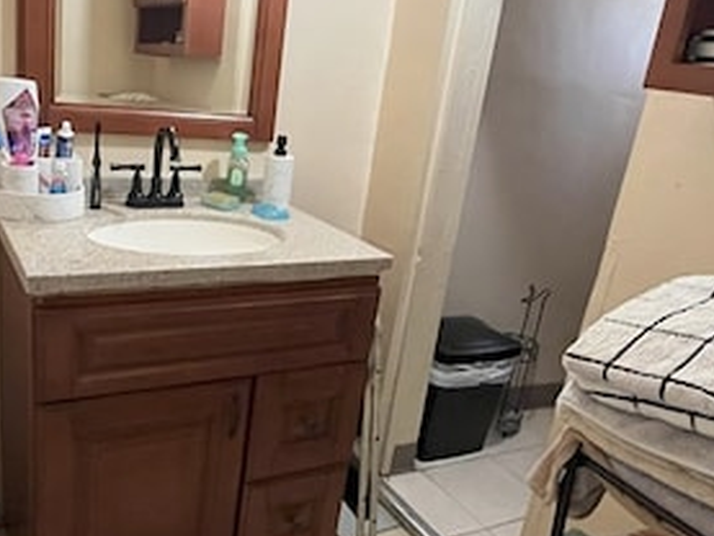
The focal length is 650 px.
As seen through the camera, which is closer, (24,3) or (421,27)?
(24,3)

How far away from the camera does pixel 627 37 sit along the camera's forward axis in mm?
2356

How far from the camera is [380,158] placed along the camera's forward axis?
6.33ft

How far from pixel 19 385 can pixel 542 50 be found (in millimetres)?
1934

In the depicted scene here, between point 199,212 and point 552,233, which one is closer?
point 199,212

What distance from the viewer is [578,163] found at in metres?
2.51

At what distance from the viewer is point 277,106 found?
68.0 inches

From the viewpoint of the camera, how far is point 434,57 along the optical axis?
1.74 meters

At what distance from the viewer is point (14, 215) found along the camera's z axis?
1.26 metres

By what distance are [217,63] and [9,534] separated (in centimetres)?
134

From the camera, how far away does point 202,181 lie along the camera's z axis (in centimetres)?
166

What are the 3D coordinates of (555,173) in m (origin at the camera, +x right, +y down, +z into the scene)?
(0.67, -0.34, 2.48)

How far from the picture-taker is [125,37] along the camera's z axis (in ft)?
4.85

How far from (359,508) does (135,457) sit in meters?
0.72

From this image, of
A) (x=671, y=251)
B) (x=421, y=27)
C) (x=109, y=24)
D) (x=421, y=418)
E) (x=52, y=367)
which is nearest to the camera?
(x=52, y=367)

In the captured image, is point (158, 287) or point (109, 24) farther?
point (109, 24)

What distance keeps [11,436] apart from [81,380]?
0.47 m

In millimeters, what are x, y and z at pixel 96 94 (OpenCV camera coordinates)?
(-635, -416, 1466)

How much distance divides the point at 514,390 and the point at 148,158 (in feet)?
5.59

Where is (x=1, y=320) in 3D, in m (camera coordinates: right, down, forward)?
(-0.88, 0.13, 1.45)

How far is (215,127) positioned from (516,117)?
114cm

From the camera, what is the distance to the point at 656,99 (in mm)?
1255

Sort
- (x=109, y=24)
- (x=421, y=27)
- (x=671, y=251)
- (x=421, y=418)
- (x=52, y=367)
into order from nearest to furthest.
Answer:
(x=52, y=367) → (x=671, y=251) → (x=109, y=24) → (x=421, y=27) → (x=421, y=418)
